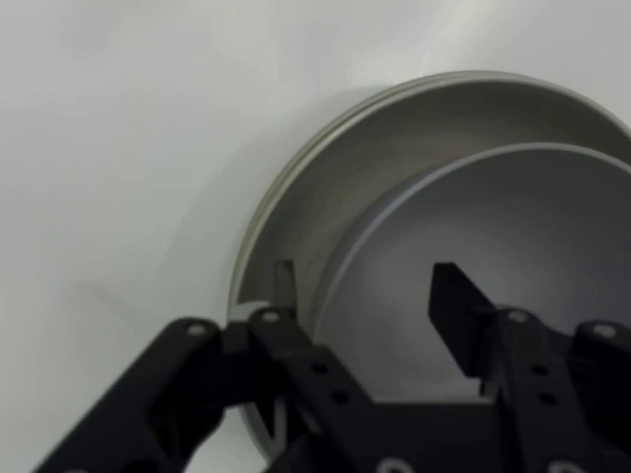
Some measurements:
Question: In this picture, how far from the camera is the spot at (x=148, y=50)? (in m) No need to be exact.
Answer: 0.22 m

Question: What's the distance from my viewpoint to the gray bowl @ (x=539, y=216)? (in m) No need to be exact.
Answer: 0.24 m

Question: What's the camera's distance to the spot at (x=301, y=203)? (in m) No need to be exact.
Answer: 0.21 m

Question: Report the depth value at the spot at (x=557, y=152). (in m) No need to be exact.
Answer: 0.20 m

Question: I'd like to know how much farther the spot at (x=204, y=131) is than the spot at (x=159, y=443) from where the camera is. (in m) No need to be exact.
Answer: 0.15 m

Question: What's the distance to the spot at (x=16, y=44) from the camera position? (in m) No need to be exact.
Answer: 0.21 m

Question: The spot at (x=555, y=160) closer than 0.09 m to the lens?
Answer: Nope

